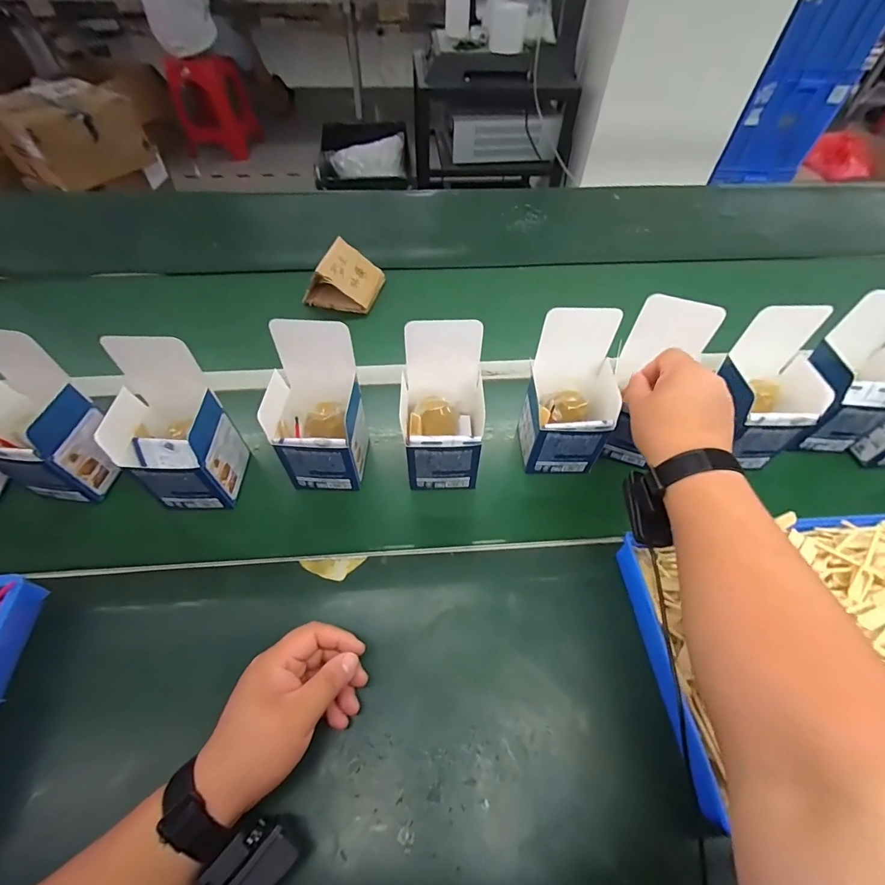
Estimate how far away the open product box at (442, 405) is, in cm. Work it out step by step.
Opposite edges: (442, 320), (442, 490)
Real span ≈ 18.9 cm
Apparent span = 490 − 320 = 170 px
Focal length ≈ 410 px
Depth = focal length × real span ÷ apparent span = 410 × 18.9 ÷ 170 = 45.6 cm
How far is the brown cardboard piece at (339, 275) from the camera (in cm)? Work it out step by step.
Opposite edges: (341, 238), (308, 306)
Real span ≈ 12.9 cm
Apparent span = √((341 − 308)² + (306 − 238)²) = 76 px
Depth = focal length × real span ÷ apparent span = 410 × 12.9 ÷ 76 = 69.6 cm
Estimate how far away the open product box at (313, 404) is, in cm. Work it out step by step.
Opposite edges: (312, 319), (312, 489)
Real span ≈ 18.8 cm
Apparent span = 489 − 319 = 170 px
Depth = focal length × real span ÷ apparent span = 410 × 18.8 ÷ 170 = 45.3 cm
